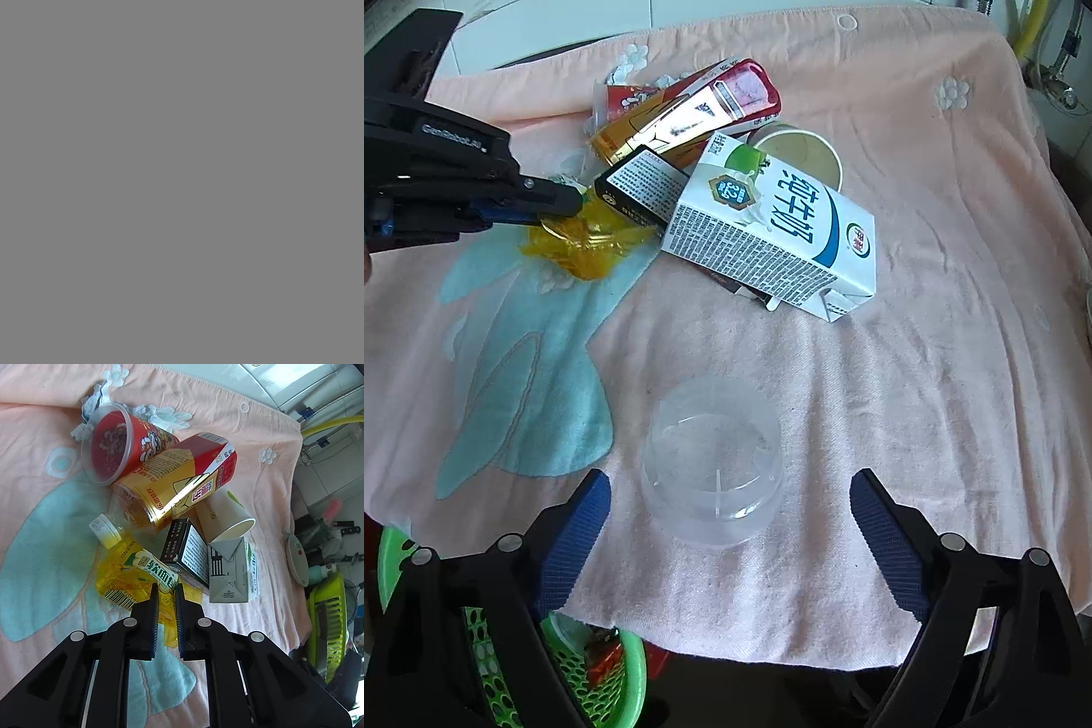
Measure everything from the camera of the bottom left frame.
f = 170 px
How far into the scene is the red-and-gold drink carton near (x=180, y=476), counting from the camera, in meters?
0.145
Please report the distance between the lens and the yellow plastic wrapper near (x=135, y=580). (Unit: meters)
0.120
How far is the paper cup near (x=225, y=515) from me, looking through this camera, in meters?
0.208
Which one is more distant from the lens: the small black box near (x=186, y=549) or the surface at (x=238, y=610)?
surface at (x=238, y=610)
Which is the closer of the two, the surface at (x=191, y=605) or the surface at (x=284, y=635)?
surface at (x=191, y=605)
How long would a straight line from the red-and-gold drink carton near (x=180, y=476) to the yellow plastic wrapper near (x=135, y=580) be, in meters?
0.096
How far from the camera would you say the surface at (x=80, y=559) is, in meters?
0.137
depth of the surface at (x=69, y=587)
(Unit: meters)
0.123
